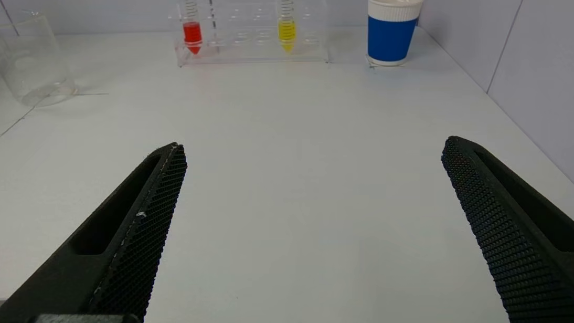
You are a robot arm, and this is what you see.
<question>What's the distance from my viewpoint to the surface at column 319, row 19 in centimeters?</question>
<answer>65.4 centimetres.</answer>
<question>distance camera the surface at column 213, row 120
Measure in centimeters.</question>
<answer>41.1 centimetres.</answer>
<question>am i right that the surface at column 418, row 120 is further from camera than the surface at column 452, row 205</question>
<answer>Yes.</answer>
<question>Judge whether the surface at column 503, row 40 lies more than 20 centimetres away from the camera.</question>
<answer>Yes.</answer>
<question>Measure the surface at column 503, row 40 to the surface at column 418, row 120, straight line. Measure in centimeters.</question>
<answer>14.3 centimetres.</answer>
